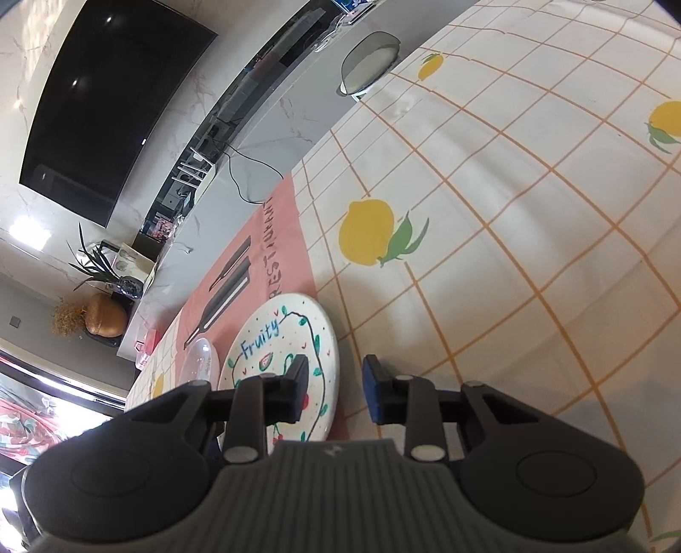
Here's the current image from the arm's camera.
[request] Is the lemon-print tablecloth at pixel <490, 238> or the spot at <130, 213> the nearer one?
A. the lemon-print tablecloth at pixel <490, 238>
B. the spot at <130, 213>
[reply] A.
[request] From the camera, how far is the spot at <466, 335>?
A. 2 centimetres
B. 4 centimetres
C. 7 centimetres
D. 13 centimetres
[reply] D.
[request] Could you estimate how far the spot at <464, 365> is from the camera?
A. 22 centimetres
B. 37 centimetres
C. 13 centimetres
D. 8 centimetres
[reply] C.
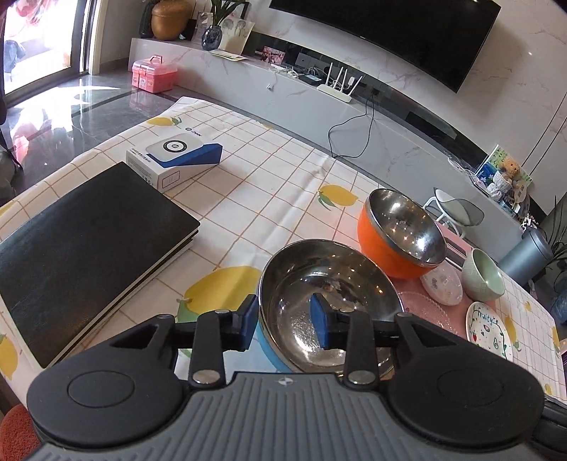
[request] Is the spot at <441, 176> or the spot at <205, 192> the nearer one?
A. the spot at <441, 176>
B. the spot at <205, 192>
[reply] B.
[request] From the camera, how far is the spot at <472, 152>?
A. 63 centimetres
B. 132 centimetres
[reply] B.
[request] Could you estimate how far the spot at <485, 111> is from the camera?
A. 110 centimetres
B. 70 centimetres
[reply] A.
